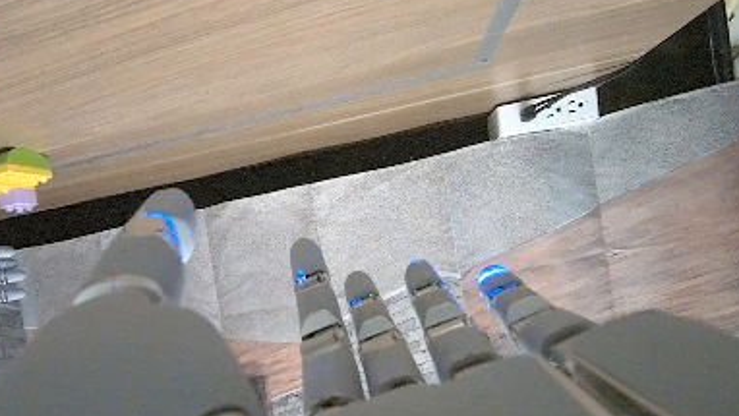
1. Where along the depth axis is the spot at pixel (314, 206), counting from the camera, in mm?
765 mm
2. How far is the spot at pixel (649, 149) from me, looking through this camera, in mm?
745 mm
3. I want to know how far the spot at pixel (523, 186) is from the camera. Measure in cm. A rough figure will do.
75 cm
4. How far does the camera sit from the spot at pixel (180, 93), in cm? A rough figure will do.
43 cm
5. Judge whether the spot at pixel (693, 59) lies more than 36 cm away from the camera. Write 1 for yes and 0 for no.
1
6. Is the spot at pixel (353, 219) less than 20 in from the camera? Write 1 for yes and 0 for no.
0
